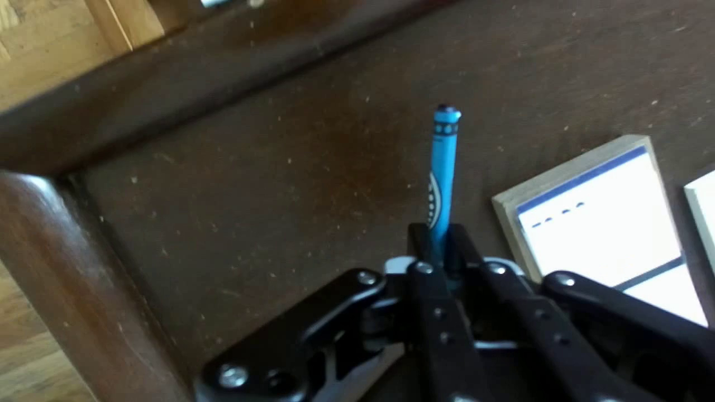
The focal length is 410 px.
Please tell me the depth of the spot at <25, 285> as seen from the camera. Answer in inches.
roughly 8 in

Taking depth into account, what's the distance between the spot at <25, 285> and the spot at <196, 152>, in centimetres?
roughly 10 cm

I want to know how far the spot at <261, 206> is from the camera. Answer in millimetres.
roughly 218 mm

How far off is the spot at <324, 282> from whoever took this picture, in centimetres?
roughly 23 cm

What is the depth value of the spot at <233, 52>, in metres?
roughly 0.18 m

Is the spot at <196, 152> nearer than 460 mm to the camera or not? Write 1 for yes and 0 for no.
1

